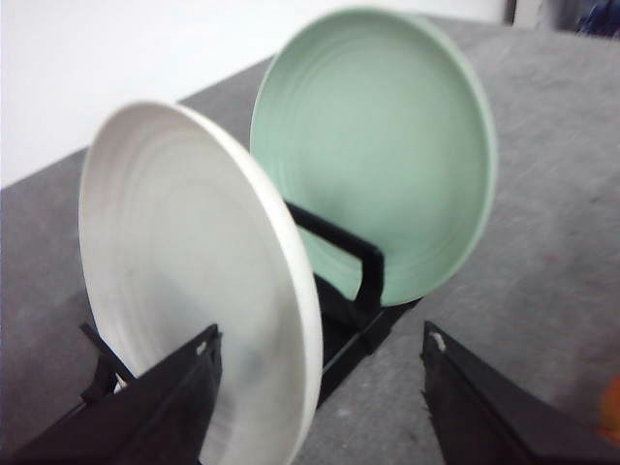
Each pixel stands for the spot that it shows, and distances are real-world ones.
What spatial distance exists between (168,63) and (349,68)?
1.314 ft

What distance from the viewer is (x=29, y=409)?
1.003 ft

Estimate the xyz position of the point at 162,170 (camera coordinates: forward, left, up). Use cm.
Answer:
(25.0, 9.1, 3.5)

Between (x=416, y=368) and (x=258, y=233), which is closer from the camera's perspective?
(x=258, y=233)

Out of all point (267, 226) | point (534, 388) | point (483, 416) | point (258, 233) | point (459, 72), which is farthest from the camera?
point (534, 388)

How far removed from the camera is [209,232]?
0.780 ft

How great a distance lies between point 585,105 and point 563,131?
0.068 m

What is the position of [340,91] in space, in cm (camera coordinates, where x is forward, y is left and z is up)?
(32.5, -1.3, 10.4)

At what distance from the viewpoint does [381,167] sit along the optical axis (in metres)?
0.317

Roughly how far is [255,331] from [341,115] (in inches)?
7.06

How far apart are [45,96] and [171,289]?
15.55 inches

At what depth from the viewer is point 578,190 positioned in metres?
0.410

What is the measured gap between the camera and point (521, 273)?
1.141 ft

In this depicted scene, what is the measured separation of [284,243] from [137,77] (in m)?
0.531

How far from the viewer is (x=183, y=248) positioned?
10.13 inches

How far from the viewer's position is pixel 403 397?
286mm

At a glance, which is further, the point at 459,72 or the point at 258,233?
the point at 459,72

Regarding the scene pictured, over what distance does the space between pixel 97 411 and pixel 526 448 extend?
0.075 meters

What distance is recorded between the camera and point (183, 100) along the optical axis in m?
0.650

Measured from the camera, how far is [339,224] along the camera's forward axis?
35.4 centimetres

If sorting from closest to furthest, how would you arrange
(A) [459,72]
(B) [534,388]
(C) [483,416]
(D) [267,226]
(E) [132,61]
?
(C) [483,416] → (D) [267,226] → (A) [459,72] → (B) [534,388] → (E) [132,61]

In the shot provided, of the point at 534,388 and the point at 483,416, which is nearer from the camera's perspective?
the point at 483,416

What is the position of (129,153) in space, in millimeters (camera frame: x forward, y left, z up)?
(256, 112, 45)
